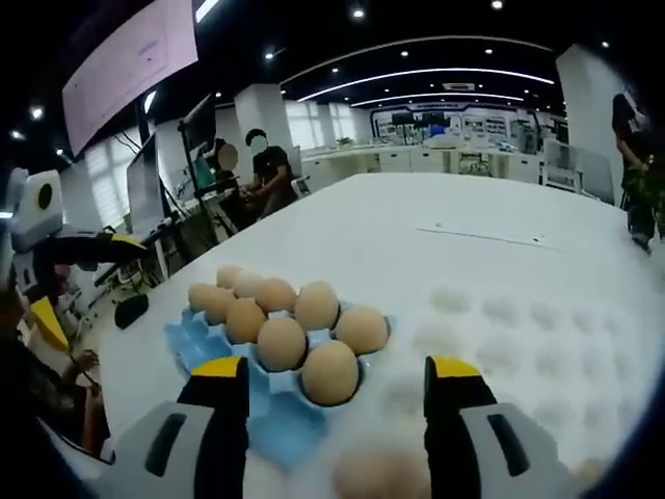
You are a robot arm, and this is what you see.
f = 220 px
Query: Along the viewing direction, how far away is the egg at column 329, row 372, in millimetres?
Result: The range from the camera to the egg at column 329, row 372 is 131mm.
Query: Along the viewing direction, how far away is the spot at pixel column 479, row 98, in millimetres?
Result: The range from the camera to the spot at pixel column 479, row 98 is 4014mm.
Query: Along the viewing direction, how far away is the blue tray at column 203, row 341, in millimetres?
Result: The range from the camera to the blue tray at column 203, row 341 is 184mm.
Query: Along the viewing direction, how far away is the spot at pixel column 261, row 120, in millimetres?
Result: The range from the camera to the spot at pixel column 261, row 120 is 3382mm.
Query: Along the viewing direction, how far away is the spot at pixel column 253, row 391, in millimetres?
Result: The range from the camera to the spot at pixel column 253, row 391 is 133mm.
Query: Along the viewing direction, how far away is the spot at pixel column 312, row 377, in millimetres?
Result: The range from the camera to the spot at pixel column 312, row 377 is 133mm.
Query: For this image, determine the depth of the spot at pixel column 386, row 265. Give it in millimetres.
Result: Relative to the camera, the spot at pixel column 386, row 265 sits at a depth of 305mm.
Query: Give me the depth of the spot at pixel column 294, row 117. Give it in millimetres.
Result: Looking through the camera, the spot at pixel column 294, row 117 is about 5023mm away.
